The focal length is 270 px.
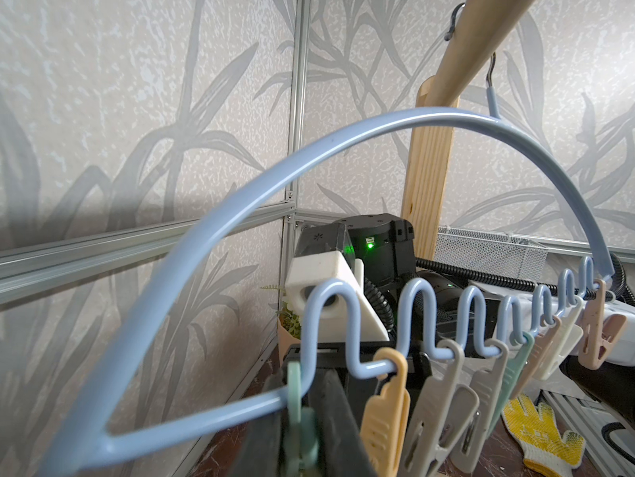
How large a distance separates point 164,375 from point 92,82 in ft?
1.258

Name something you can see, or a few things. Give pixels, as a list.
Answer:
- clips [439, 396]
- blue hanger [419, 112]

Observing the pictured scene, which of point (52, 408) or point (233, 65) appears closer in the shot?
point (52, 408)

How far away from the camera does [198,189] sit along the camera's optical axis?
1.423 ft

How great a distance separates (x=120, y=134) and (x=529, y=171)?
81.7cm

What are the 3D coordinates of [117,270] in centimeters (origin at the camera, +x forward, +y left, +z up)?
(31.0, 24.2, -3.6)

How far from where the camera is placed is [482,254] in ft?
2.287

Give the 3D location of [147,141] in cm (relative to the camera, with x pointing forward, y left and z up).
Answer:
(32.7, 21.7, 11.5)

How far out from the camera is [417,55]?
67.6 centimetres

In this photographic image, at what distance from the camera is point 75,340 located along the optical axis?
27.3 centimetres

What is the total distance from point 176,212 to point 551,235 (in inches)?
32.46

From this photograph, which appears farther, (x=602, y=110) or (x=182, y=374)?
(x=602, y=110)

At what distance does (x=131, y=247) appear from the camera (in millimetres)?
286

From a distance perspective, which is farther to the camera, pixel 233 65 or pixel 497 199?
pixel 497 199

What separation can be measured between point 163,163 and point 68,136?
0.383 feet

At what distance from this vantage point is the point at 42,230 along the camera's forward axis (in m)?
0.233

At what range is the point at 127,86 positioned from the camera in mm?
293

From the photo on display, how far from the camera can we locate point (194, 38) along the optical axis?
0.378m
